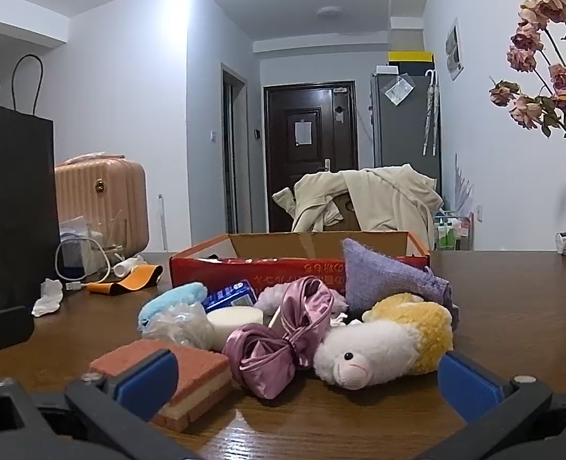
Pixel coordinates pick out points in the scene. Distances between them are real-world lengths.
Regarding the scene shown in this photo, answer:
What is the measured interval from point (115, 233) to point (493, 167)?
1.623 meters

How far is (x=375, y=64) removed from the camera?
184.92 inches

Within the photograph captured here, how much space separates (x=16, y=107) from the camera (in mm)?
3345

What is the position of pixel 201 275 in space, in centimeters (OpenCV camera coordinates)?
(-10.3, 5.6, 49.9)

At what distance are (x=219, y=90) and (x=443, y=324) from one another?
3.775m

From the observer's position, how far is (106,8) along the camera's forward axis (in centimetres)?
304.5

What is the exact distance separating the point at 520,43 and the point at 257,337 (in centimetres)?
73.3

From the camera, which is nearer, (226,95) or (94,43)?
(94,43)

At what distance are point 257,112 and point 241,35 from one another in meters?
1.038

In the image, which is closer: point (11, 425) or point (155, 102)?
point (11, 425)

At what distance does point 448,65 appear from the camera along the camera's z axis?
239.5cm

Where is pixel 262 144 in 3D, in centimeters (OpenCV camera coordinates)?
(-27.6, -110.2, 507.8)

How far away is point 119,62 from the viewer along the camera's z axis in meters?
3.069

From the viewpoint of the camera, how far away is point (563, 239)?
0.725 metres

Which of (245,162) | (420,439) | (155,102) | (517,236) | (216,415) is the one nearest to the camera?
(420,439)

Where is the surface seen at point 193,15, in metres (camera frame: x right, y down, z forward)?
(-0.784, -1.843, 3.017)

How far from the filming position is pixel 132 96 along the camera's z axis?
3.078 m

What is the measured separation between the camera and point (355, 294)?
0.427m

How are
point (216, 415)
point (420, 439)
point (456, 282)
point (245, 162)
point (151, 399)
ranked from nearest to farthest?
1. point (151, 399)
2. point (420, 439)
3. point (216, 415)
4. point (456, 282)
5. point (245, 162)

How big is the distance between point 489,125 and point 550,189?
2.456ft

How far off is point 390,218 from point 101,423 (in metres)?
1.341

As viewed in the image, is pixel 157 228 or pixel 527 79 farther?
pixel 157 228

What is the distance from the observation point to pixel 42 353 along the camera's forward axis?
0.375 metres
